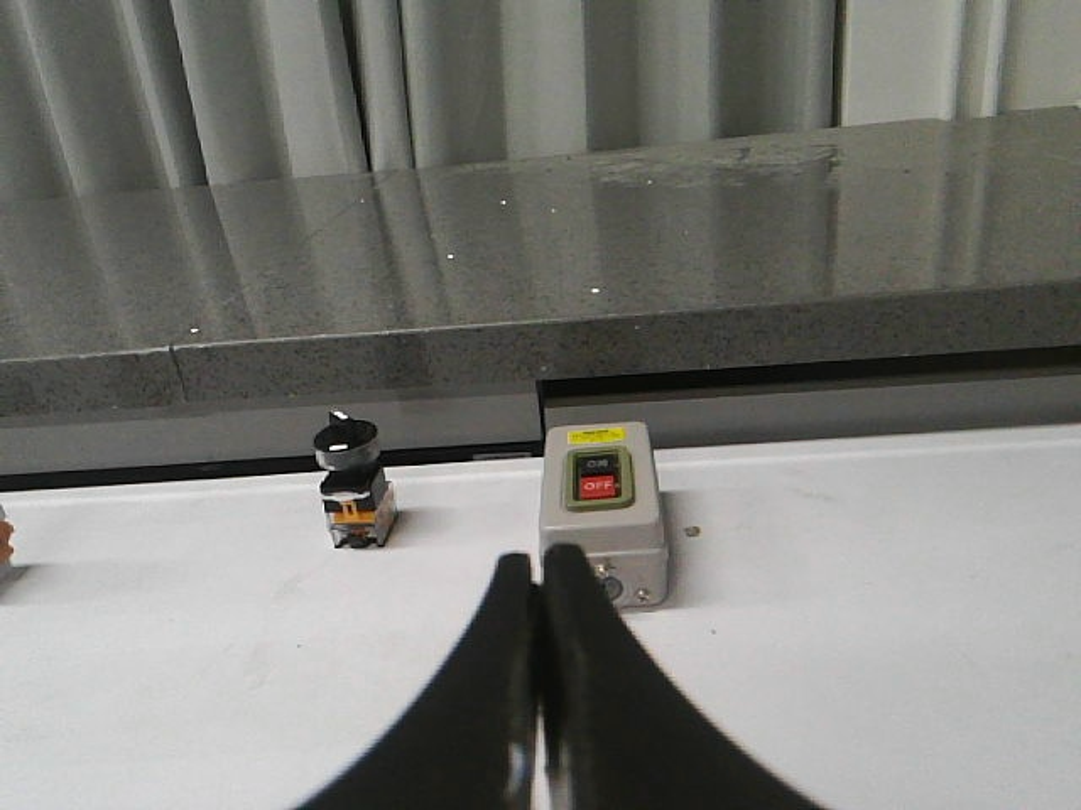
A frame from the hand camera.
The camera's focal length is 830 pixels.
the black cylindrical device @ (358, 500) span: 3.0 inches.
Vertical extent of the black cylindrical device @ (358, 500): 2.7 inches.
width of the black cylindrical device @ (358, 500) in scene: 1.3 inches.
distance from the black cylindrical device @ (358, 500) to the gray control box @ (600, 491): 5.3 inches.
